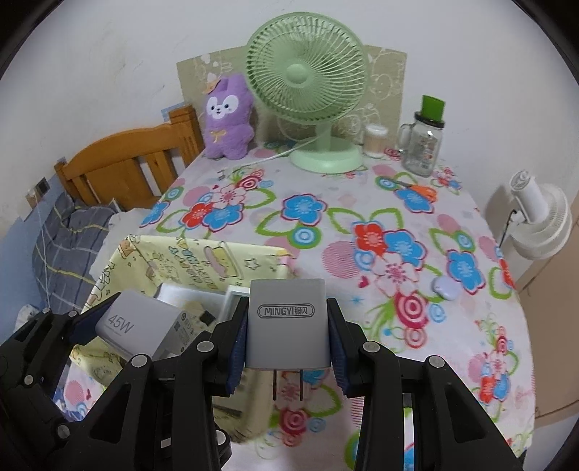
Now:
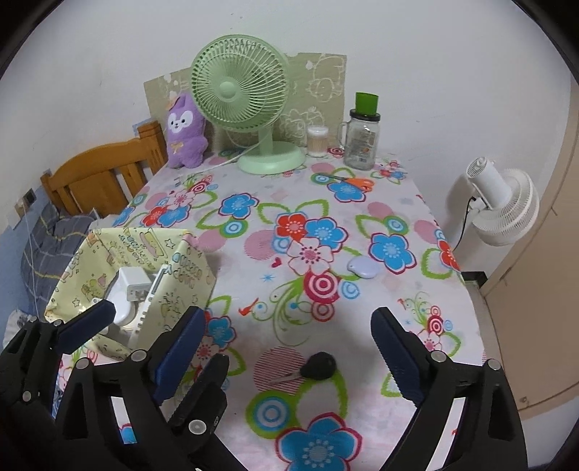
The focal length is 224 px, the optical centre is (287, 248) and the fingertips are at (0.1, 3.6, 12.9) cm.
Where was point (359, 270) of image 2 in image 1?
[443, 292]
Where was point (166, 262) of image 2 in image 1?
[238, 284]
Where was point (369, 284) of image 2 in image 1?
[451, 306]
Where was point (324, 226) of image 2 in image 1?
[402, 240]
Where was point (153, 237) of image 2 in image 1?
[226, 255]
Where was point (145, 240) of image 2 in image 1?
[212, 256]
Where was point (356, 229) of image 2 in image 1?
[433, 245]
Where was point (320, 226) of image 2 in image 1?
[399, 240]
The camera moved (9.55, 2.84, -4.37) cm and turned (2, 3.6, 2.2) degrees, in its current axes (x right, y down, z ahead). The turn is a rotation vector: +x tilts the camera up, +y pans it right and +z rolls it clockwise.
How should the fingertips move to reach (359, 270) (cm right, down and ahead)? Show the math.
Match in image 1: (443, 292)
Lens distortion: too large to triangulate
Depth by eye ≈ 29.0 cm
Right of the camera ≈ 9.7 cm
Down from the camera ≈ 3.0 cm
Offset = (right, down, depth) − fingertips = (9.7, 3.0, 29.0) − (0.1, 3.6, 12.9) = (9.6, -0.6, 16.1) cm
Would the fingertips close on that exact spot? no
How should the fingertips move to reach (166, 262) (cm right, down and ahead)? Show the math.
Match in image 1: (238, 284)
Lens distortion: too large to triangulate
Depth by eye ≈ 26.3 cm
Right of the camera ≈ -16.0 cm
Down from the camera ≈ 1.9 cm
Offset = (right, down, depth) − fingertips = (-16.0, 1.9, 26.3) − (0.1, 3.6, 12.9) = (-16.1, -1.7, 13.4) cm
Would the fingertips close on that exact spot? no
